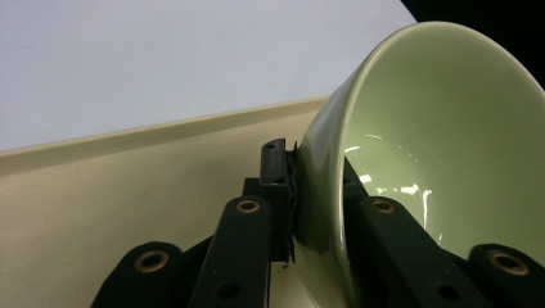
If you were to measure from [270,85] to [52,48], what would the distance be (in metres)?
0.155

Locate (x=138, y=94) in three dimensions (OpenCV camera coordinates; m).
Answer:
(-0.090, -0.040, 0.186)

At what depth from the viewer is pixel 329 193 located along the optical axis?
0.074m

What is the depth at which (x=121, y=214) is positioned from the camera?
0.484ft

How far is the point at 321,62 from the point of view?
29.8cm

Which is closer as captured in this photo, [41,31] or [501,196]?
[501,196]

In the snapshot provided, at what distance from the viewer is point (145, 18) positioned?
0.722ft

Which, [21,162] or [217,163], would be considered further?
[217,163]

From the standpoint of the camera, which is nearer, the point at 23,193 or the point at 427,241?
the point at 427,241

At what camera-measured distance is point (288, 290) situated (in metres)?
0.166

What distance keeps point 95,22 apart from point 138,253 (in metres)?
0.205

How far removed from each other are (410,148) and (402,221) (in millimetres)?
125

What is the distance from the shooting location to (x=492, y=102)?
14.2cm

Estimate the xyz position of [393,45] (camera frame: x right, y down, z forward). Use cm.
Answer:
(4.4, -4.0, 10.1)

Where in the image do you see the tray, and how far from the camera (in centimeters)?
(130, 193), 15.4 centimeters

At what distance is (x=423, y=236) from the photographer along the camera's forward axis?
0.061 metres

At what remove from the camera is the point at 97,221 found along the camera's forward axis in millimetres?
141

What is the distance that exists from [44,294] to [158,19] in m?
0.200

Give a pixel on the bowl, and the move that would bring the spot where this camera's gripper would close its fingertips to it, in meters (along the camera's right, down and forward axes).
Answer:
[438,146], offset (0.098, 0.000, 0.064)
